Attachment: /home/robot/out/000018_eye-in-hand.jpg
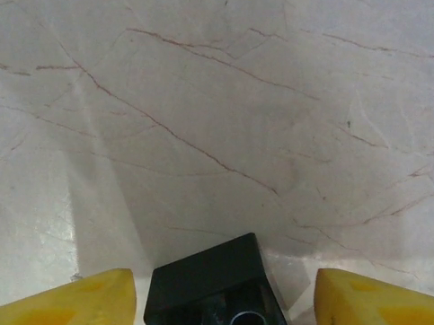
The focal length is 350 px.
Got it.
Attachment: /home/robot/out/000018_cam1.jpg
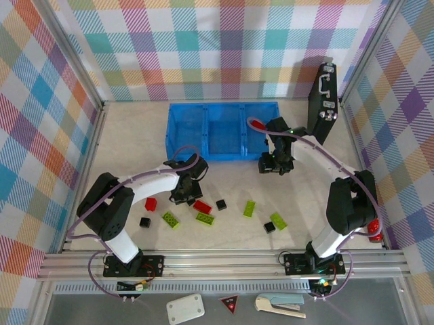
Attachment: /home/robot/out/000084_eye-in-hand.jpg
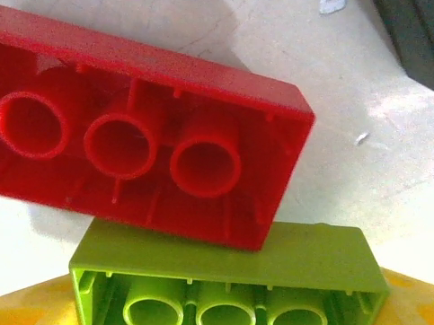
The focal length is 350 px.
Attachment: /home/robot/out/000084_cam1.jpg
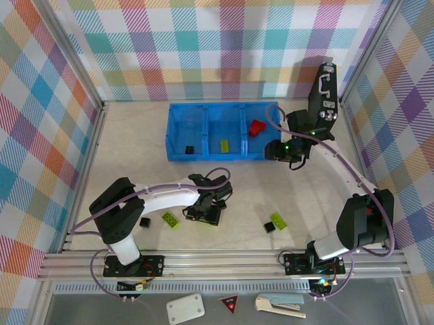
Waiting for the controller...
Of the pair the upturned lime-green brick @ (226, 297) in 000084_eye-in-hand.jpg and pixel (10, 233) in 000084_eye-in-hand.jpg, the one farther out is pixel (10, 233) in 000084_eye-in-hand.jpg.
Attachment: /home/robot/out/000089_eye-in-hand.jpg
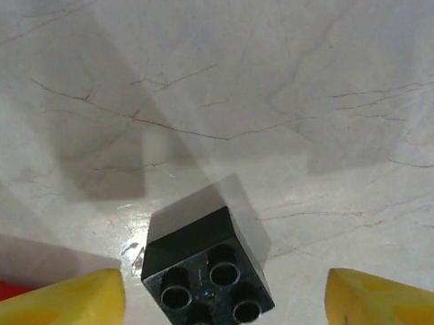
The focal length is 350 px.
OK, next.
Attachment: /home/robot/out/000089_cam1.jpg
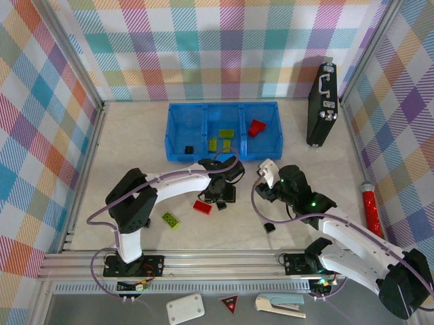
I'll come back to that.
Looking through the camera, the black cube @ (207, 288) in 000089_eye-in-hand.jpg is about 4.3 inches away.
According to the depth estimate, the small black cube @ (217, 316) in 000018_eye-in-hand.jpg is 3.3 inches from the camera.
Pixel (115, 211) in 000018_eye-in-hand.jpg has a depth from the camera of 3.8 inches.
